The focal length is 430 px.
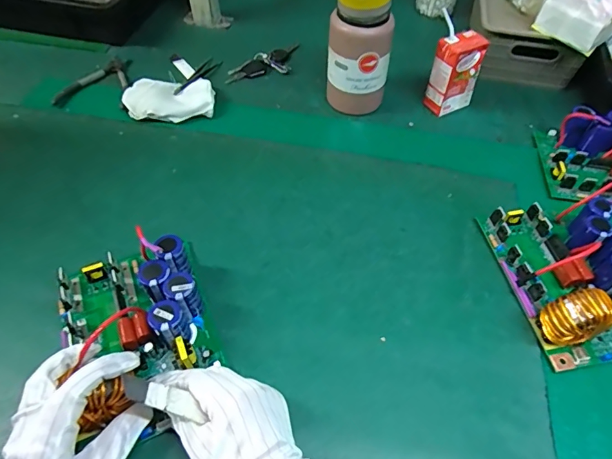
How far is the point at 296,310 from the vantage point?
0.461 meters

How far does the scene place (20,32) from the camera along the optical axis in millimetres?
723

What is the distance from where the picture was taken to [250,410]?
33.3 centimetres

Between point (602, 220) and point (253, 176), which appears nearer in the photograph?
point (602, 220)

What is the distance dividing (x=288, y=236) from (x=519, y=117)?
1.430 ft

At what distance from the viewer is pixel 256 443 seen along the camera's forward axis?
12.71 inches

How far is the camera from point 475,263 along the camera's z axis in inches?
19.52

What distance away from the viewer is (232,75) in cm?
71.8

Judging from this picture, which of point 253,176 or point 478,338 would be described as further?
point 253,176

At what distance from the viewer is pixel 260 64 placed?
0.725 m

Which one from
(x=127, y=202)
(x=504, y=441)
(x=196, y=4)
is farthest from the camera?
(x=196, y=4)

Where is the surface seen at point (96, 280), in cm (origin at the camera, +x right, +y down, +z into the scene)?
(-21.8, 5.4, 46.2)

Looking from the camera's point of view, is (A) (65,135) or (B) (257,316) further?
(A) (65,135)

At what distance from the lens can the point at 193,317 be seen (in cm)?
43.2

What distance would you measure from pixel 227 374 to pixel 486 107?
0.575 m

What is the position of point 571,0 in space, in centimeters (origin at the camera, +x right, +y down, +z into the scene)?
(37.6, -32.3, 59.6)

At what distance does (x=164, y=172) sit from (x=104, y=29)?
36.6cm

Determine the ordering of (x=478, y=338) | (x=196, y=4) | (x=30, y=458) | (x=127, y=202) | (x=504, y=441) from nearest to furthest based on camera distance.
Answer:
(x=30, y=458) < (x=504, y=441) < (x=478, y=338) < (x=127, y=202) < (x=196, y=4)

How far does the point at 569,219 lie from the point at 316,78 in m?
0.430

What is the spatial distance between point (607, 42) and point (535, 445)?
0.622 m

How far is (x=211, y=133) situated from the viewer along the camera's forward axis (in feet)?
2.044

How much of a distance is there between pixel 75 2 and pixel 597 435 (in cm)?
87.3

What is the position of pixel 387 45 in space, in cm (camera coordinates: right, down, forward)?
(11.3, -25.5, 59.5)
